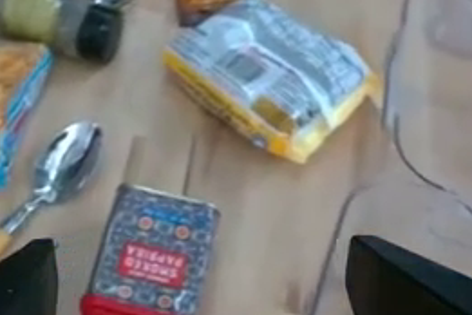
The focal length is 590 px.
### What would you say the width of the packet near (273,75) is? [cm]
12.5 centimeters

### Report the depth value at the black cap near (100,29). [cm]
44.0 centimeters

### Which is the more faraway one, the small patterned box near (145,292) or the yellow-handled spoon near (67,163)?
the yellow-handled spoon

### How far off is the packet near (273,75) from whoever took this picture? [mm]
417 millimeters

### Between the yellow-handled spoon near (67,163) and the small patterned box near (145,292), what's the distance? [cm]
11.6 centimeters

